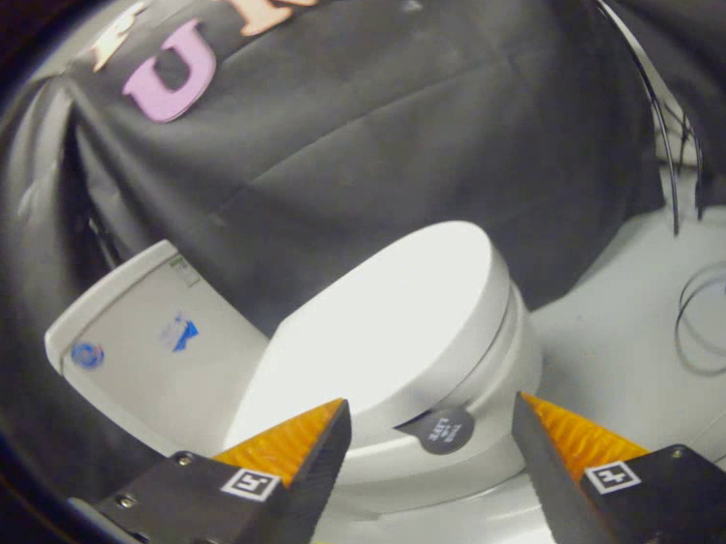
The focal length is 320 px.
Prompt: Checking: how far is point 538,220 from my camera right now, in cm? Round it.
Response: 66 centimeters

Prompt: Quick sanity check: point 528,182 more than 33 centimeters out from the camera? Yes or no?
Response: yes

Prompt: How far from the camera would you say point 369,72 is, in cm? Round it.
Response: 56 centimeters

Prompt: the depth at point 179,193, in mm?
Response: 765 millimeters

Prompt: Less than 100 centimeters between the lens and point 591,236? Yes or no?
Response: yes

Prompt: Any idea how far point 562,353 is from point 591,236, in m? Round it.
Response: 0.37 meters

